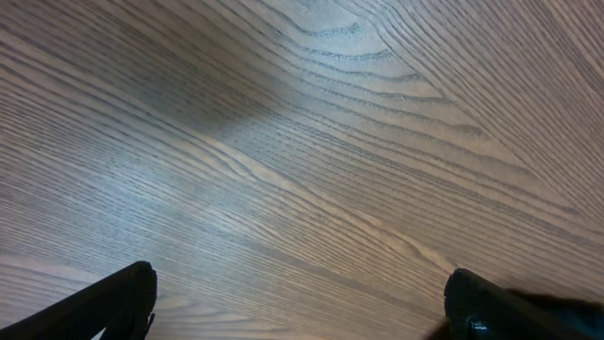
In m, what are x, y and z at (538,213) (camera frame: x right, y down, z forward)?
(0.254, 0.047, 0.329)

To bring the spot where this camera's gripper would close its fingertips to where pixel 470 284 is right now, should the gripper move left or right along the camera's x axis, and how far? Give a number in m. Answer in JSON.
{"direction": "right", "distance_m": 0.046}

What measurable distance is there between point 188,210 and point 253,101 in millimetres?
104

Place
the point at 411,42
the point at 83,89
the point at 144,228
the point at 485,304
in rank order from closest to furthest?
the point at 485,304 → the point at 83,89 → the point at 411,42 → the point at 144,228

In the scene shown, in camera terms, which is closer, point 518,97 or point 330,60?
point 330,60

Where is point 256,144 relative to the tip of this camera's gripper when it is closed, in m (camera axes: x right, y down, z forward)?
(-0.035, -0.053, 0.138)

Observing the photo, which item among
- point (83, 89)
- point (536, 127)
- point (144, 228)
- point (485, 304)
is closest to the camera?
point (485, 304)

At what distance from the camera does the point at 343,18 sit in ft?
0.664

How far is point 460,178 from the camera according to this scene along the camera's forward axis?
0.285 m

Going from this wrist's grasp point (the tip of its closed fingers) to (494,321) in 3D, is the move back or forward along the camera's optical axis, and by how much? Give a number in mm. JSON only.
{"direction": "back", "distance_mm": 22}

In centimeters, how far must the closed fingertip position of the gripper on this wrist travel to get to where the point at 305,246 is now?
19.9

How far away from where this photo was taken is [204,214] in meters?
0.254

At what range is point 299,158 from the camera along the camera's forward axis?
9.65 inches

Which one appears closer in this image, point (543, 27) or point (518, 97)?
point (543, 27)

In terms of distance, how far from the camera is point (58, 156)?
0.689 feet

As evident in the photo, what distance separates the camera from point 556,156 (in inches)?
11.61

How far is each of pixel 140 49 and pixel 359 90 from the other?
149 mm

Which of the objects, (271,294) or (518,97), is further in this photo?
(271,294)

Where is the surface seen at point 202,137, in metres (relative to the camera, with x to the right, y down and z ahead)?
(-0.074, -0.024, 0.223)

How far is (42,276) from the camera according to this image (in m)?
0.253

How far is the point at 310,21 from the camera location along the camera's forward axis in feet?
0.654

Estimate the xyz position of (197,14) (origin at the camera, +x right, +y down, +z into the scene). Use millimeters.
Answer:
(-65, -96, 186)

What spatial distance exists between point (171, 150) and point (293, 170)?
0.094m

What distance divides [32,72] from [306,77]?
17.0 centimetres

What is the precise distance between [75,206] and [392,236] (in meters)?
0.274

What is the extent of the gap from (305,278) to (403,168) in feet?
0.480

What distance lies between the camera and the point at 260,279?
0.981ft
